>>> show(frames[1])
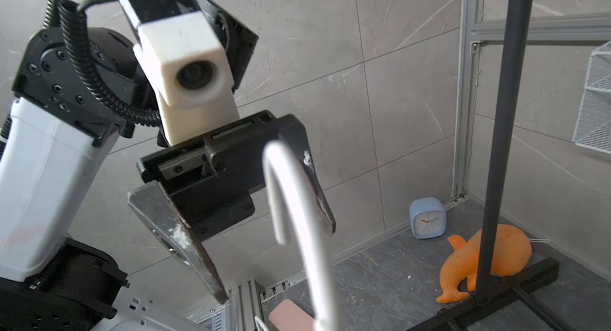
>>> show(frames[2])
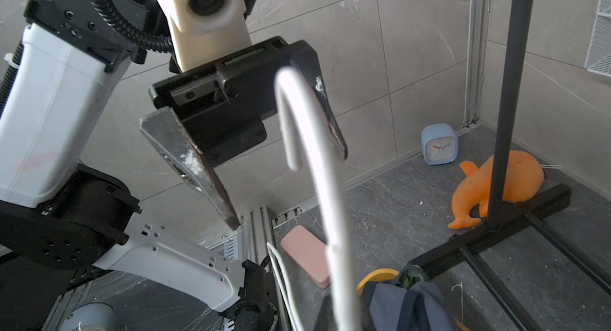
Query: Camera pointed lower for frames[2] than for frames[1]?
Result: yes
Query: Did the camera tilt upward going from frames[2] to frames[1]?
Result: yes
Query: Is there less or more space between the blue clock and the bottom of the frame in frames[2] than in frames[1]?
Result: more
